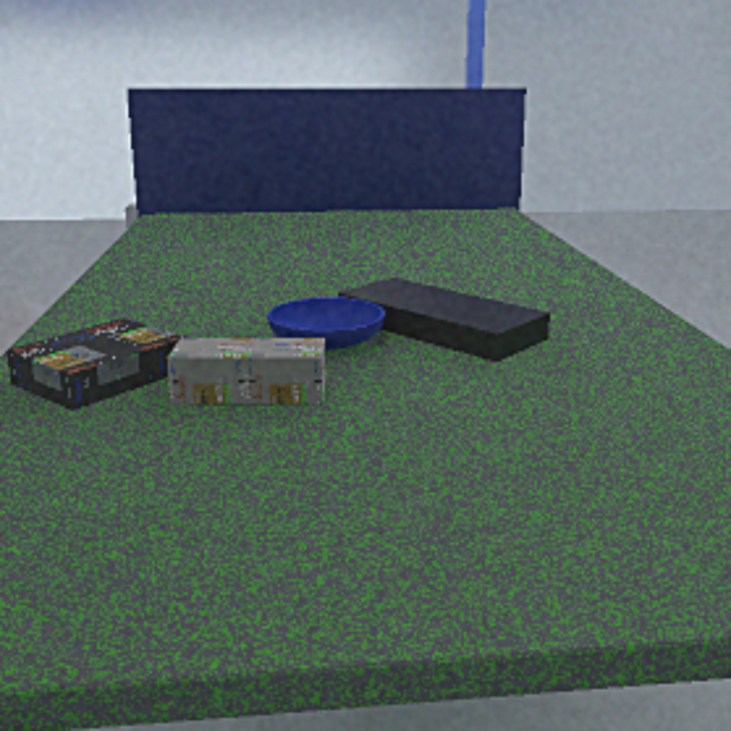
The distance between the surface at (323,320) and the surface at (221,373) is 26.1cm.
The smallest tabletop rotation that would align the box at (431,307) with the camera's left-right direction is 44 degrees.
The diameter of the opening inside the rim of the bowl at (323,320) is 13.2cm.
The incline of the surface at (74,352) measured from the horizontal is 0 degrees.
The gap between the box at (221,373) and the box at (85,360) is 2.6cm.
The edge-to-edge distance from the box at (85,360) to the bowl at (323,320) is 10.6cm.
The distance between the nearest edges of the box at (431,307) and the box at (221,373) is 17.2cm.
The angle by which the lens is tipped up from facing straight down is 70 degrees.
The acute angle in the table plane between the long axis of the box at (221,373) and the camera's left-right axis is 1 degree.
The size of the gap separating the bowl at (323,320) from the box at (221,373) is 6.8cm.
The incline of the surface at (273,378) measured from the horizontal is 90 degrees.
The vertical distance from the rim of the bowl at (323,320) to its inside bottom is 3.3cm.
